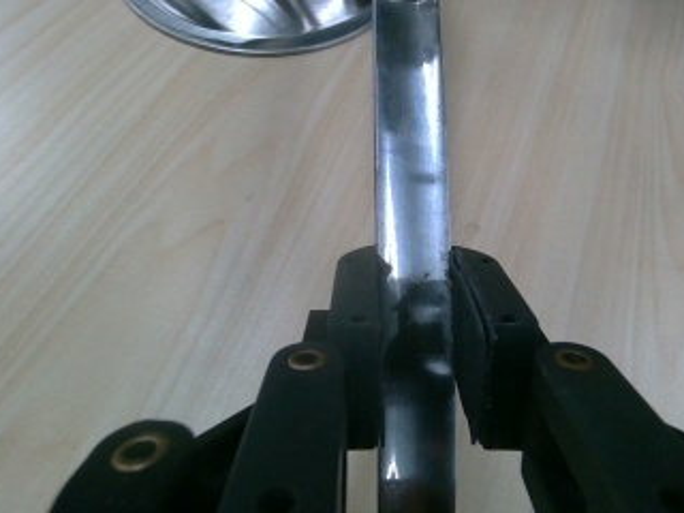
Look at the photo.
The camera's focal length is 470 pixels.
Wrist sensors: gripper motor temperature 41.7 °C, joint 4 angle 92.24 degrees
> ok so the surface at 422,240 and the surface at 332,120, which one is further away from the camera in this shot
The surface at 332,120.
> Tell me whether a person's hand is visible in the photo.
No, none visible.
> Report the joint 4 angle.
92.24 degrees
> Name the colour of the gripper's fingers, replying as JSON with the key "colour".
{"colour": "black"}
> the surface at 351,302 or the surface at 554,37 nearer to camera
The surface at 351,302.
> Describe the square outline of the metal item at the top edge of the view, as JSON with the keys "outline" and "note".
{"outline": "curved", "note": "The visible edge of the metal item is rounded, not square."}
